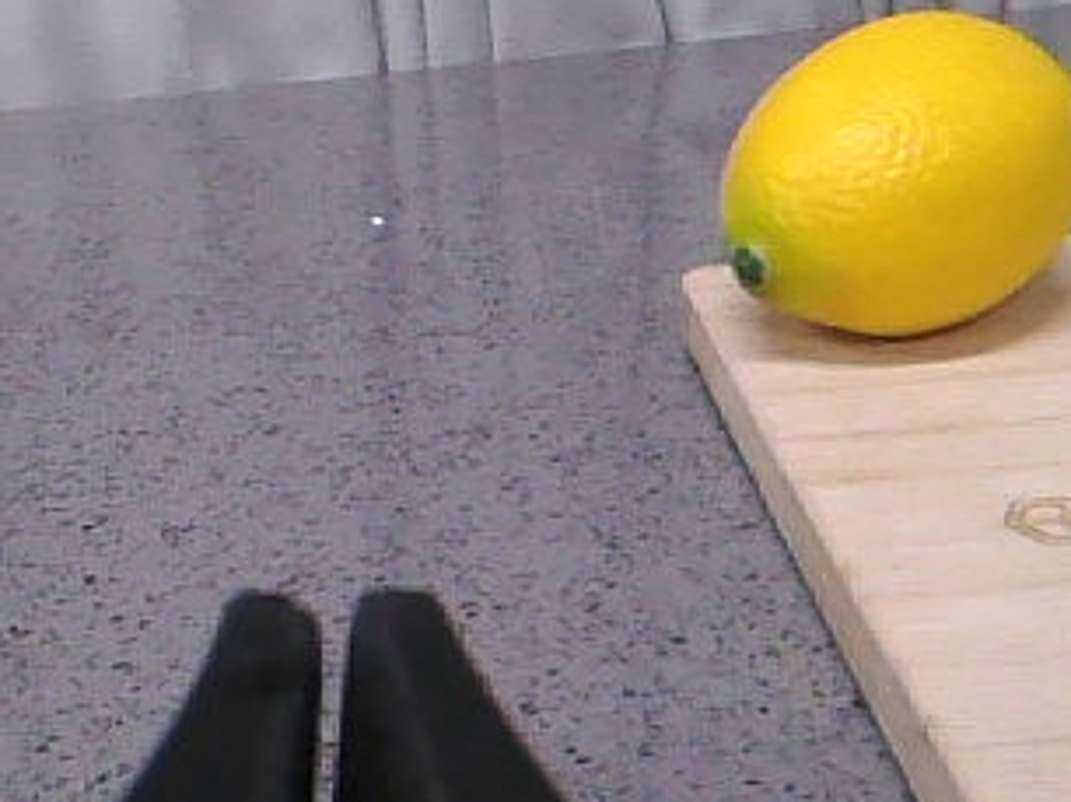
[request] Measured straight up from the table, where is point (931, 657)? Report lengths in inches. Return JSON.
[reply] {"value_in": 0.8}
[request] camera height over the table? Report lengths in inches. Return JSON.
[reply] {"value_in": 6.9}
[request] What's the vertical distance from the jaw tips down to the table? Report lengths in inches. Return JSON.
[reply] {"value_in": 4.2}
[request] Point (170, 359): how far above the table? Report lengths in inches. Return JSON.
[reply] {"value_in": 0.0}
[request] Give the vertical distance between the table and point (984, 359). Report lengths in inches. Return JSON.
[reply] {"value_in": 0.8}
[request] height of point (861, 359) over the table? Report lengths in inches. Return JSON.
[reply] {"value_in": 0.8}
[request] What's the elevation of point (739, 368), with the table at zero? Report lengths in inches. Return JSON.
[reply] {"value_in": 0.7}
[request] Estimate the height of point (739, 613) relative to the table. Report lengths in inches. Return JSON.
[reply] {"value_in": 0.0}
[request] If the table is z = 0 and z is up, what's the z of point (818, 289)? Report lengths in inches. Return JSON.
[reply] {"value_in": 1.5}
